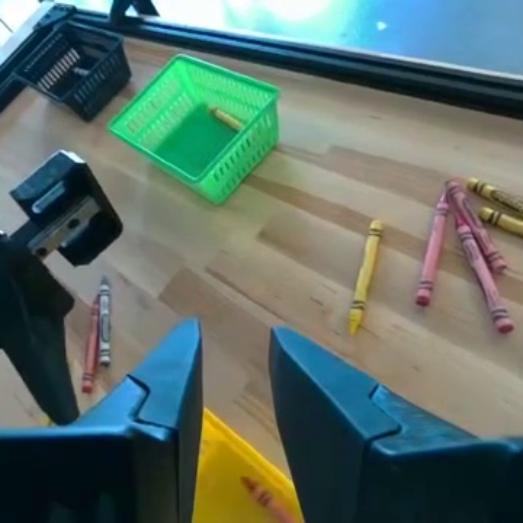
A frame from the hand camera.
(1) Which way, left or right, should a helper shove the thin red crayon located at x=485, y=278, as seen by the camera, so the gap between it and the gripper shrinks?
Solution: Left
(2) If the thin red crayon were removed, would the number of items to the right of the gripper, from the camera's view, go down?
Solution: Yes
